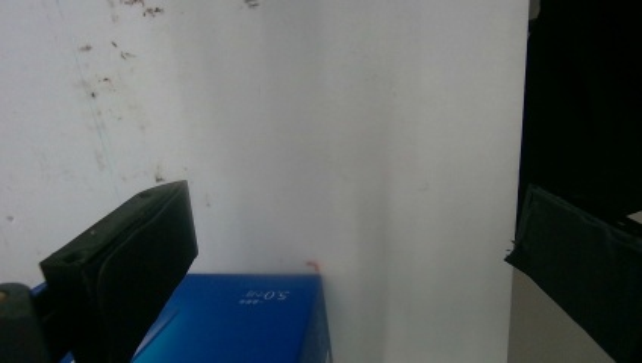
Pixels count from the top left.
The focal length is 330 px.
the spot at pixel (358,99) distance from lens = 8.4 inches
straight-line distance the spot at pixel (176,124) to the spot at pixel (598,279) = 9.5 inches
camera depth of the spot at pixel (194,32) = 8.5 inches
point-to-point distance the spot at pixel (194,32)–the spot at pixel (55,73) = 4.5 inches
camera-to-spot at pixel (598,279) distance = 2.7 inches
d(the spot at pixel (356,254), the spot at pixel (358,99)) = 4.5 inches
